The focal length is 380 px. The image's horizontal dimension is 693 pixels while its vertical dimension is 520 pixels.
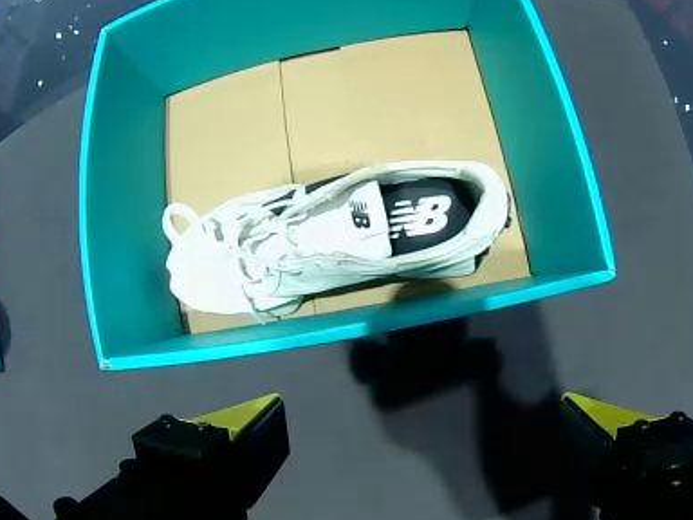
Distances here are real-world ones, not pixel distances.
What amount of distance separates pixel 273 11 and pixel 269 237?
215mm

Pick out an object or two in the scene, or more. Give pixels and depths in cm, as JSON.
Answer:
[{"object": "white shoe", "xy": [327, 235], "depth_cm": 26.3}]

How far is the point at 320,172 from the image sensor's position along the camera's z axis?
14.40 inches

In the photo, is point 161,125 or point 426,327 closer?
point 426,327

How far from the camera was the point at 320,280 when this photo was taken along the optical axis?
0.269m

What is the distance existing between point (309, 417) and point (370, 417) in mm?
60

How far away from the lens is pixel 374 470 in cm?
34.3

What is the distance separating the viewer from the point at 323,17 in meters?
0.321

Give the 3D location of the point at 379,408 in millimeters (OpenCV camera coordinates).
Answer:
(28, 142, 347)

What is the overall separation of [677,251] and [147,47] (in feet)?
2.049

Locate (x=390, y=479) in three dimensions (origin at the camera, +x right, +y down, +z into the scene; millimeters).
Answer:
(36, 221, 340)

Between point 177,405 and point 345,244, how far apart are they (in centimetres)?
27.5

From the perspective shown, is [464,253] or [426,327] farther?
[426,327]

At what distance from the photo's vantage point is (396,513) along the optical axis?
1.103 ft

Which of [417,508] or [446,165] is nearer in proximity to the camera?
[446,165]

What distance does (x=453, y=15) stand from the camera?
334mm

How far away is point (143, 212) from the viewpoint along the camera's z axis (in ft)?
1.095

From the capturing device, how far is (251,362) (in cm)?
36.4
